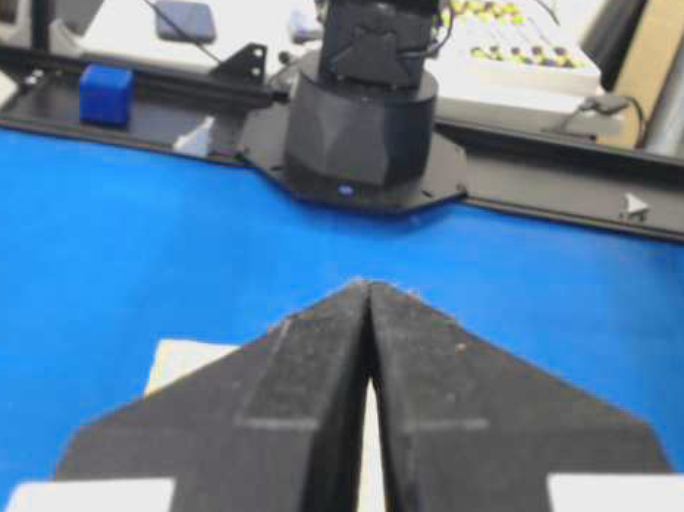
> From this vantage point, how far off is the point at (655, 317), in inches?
28.1 in
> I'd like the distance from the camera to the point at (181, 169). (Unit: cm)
79.4 cm
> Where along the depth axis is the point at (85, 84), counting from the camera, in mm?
826 mm
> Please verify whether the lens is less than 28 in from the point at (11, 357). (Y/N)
Y
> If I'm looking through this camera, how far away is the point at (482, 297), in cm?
69.9 cm
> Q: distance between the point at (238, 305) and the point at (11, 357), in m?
0.149 m
